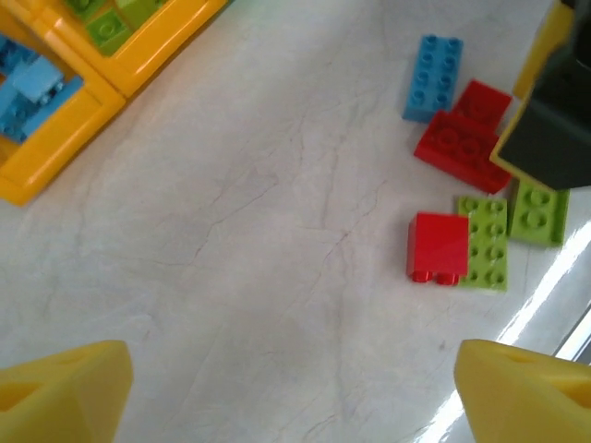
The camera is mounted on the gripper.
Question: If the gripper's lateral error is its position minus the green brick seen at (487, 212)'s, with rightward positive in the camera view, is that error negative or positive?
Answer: negative

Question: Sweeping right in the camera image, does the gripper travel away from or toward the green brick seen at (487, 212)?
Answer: toward

